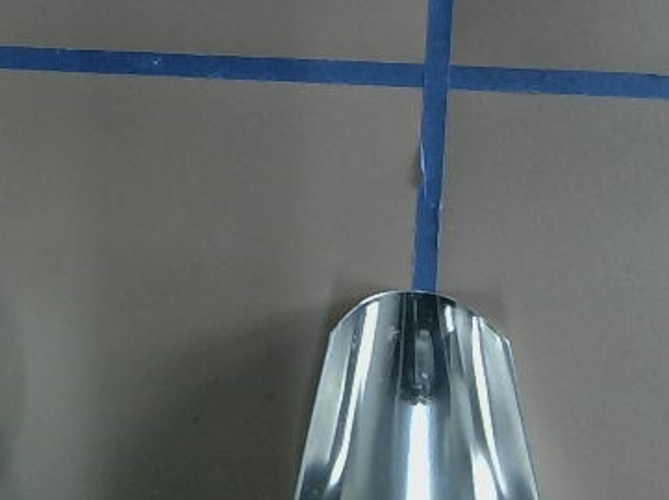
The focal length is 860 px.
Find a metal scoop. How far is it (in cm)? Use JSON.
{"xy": [416, 497], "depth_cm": 33.4}
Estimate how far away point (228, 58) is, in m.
0.364
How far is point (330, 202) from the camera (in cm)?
36.1
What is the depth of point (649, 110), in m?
0.348
